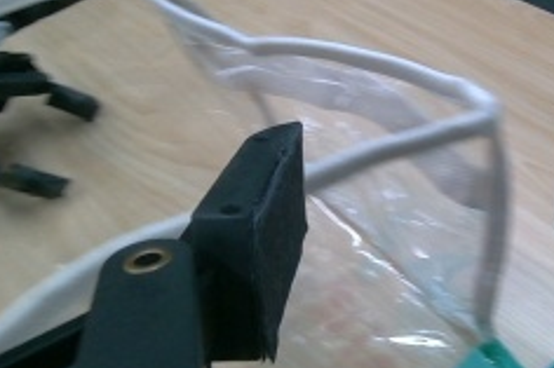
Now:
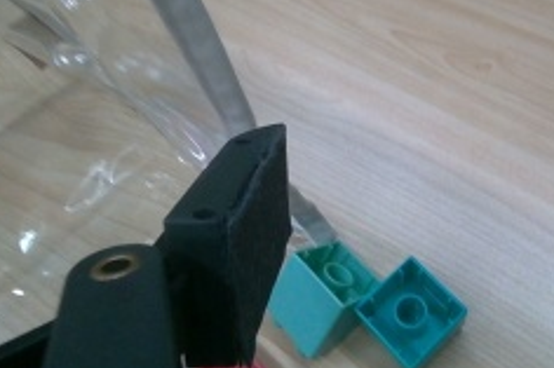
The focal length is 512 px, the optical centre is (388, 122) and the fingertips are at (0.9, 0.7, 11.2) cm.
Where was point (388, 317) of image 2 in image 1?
out of view
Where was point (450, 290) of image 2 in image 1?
out of view
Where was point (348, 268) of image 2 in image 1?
[509, 363]
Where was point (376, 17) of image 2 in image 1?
[512, 149]
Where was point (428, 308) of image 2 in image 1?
out of view
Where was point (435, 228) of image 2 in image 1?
out of view
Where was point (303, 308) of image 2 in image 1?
out of view
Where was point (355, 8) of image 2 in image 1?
[500, 141]
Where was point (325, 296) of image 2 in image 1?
out of view
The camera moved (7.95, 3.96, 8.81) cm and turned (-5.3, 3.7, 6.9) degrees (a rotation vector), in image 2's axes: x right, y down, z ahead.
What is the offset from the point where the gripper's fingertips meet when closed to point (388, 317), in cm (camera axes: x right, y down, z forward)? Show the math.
Match in image 1: out of view, so can't triangulate
Depth by eye ≈ 20.1 cm
Right of the camera = (x - centre x) * depth / focal length = (388 - 388) * 20.1 / 512 = 0.0 cm
Down from the camera = (y - centre y) * depth / focal length = (317 - 122) * 20.1 / 512 = 7.7 cm
From the fingertips = (right, down, depth) - fingertips = (0.0, 7.7, 20.1) - (0.9, 0.7, 11.2) = (-0.9, 7.0, 8.9) cm
Would the fingertips close on that exact spot? no
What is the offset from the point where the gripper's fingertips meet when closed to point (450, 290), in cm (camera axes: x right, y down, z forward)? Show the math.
Match in image 1: out of view, so can't triangulate
Depth by eye ≈ 22.1 cm
Right of the camera = (x - centre x) * depth / focal length = (450 - 388) * 22.1 / 512 = 2.7 cm
Down from the camera = (y - centre y) * depth / focal length = (290 - 122) * 22.1 / 512 = 7.3 cm
From the fingertips = (right, down, depth) - fingertips = (2.7, 7.3, 22.1) - (0.9, 0.7, 11.2) = (1.8, 6.6, 10.9) cm
Would the fingertips close on that exact spot? no
